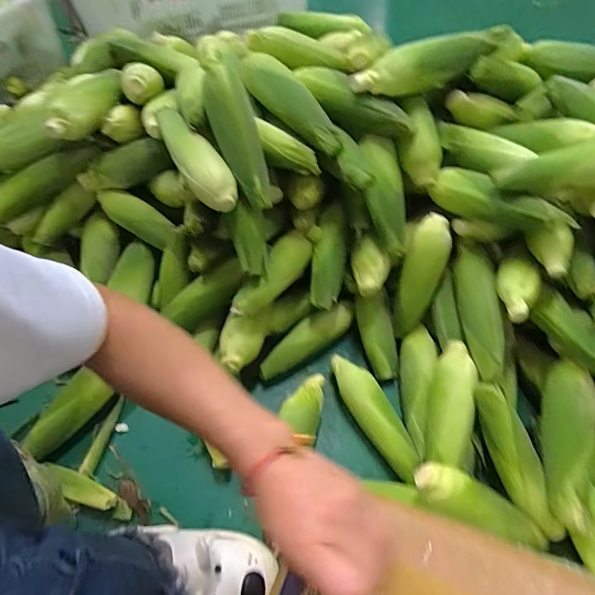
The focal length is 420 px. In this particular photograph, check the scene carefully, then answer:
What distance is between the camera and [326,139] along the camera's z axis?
0.65 metres

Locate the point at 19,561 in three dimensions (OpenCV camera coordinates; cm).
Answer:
(-15.1, 14.4, 22.9)

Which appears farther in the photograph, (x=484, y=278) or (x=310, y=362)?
(x=310, y=362)

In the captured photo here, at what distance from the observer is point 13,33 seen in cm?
85.5

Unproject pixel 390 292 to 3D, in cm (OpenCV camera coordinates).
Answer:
(16.8, -0.9, 76.2)

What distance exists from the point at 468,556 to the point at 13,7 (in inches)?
44.89

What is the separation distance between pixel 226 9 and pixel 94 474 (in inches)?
47.54

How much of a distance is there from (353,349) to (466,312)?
8.33 inches

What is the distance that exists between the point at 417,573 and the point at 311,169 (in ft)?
1.72

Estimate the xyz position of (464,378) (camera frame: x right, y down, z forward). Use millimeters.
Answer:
(253, 123, 637)

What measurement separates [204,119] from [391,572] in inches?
22.93

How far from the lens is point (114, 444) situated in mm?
696

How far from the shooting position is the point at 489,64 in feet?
2.20

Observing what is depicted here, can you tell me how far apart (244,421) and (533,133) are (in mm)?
646

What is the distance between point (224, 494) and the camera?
0.64 metres

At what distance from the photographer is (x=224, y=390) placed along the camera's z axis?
347 mm

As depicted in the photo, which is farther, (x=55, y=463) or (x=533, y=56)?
(x=533, y=56)

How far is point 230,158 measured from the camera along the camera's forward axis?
0.62 meters

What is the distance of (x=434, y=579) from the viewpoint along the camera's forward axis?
0.34 m

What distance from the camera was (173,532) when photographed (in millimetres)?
574

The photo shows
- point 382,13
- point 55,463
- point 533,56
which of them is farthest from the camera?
point 382,13

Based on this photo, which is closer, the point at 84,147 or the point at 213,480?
the point at 213,480

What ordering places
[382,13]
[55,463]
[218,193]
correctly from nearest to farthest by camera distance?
[218,193] < [55,463] < [382,13]
